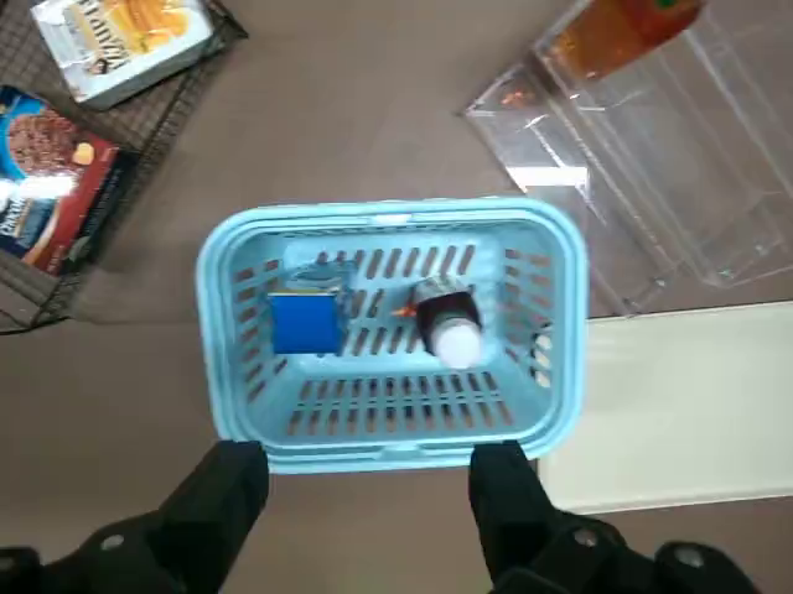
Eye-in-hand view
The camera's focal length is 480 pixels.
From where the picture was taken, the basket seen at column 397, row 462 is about 0.422 m away.
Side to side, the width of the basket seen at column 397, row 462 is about 0.323 m.
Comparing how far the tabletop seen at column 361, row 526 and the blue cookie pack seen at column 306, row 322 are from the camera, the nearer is the blue cookie pack.
